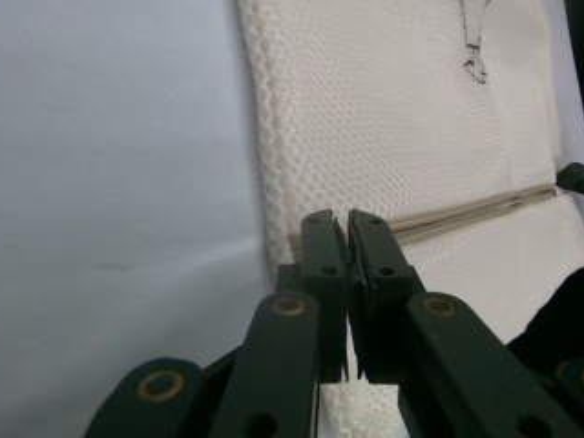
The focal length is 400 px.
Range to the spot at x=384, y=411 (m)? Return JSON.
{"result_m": 0.155}
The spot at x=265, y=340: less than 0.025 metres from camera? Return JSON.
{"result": false}
